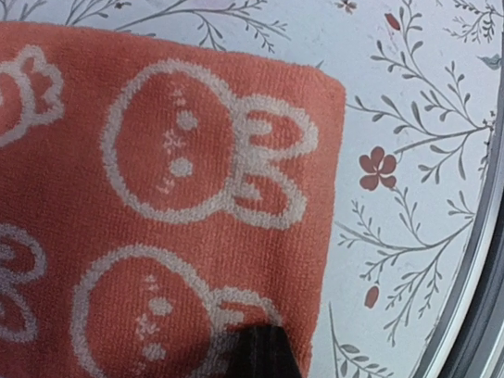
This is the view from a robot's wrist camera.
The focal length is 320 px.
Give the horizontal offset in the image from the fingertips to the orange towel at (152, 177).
3.2 cm to the left
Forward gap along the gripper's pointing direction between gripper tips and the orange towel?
1.8 cm
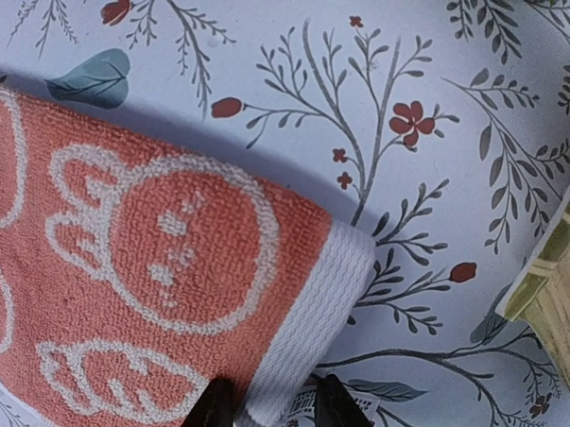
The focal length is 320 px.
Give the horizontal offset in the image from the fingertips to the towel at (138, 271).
3.7 cm to the left
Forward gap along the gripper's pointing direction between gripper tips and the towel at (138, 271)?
0.8 cm
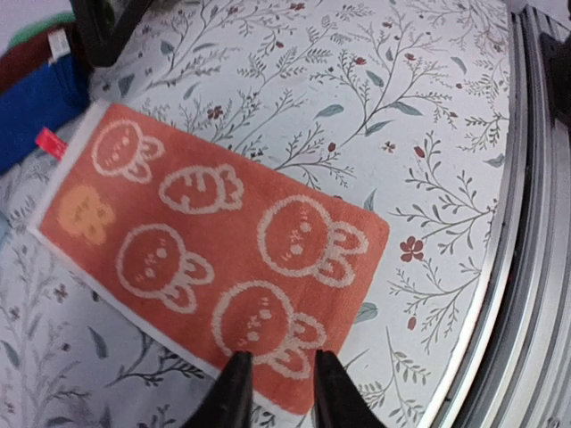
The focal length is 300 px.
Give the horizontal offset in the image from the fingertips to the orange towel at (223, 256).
3.7 cm to the left
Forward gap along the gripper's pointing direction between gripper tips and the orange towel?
9.0 cm
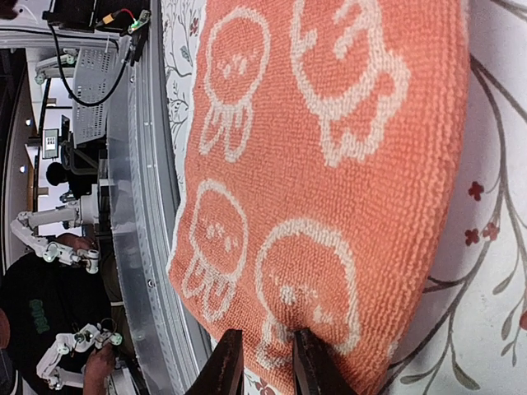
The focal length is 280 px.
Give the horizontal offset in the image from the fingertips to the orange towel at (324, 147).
1.4 cm to the right
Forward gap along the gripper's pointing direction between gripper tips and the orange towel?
0.8 cm
